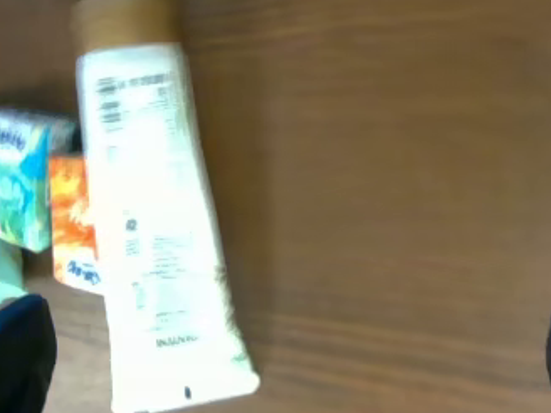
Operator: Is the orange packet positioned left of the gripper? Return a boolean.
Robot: true
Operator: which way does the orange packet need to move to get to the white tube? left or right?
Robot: right
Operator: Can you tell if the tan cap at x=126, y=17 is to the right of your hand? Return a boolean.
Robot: false
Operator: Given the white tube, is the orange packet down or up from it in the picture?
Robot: up
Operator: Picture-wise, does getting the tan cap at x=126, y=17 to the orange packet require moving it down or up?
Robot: down
